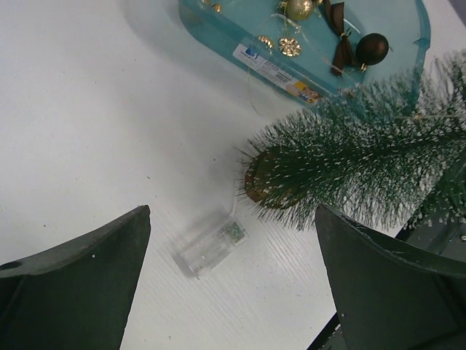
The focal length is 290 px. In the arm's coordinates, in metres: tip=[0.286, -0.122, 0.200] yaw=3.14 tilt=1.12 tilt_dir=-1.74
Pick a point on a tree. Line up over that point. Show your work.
Tree: pixel (366, 152)
Spot straight below the gripper: (180, 226)
Gap right in the image ≈ 0.110 m
Gap up in the image ≈ 0.047 m
Image right, in the arm's axes = (cos(yaw), sin(yaw)) = (cos(3.14), sin(3.14)) = (-1.000, 0.002)
Image up, in the arm's axes = (-sin(yaw), cos(yaw)) = (-0.002, -1.000)
Move = gap right × image right + gap up × image up = 0.110 × (-1.000, 0.002) + 0.047 × (-0.002, -1.000) = (-0.110, -0.047) m
Target = tip + move = (0.286, -0.122) + (-0.110, -0.047) = (0.176, -0.169) m
Length of the move = √((-0.110)² + (-0.047)²) = 0.120 m
Lined up already (within 0.02 m)? 0.120 ≥ 0.02, so no
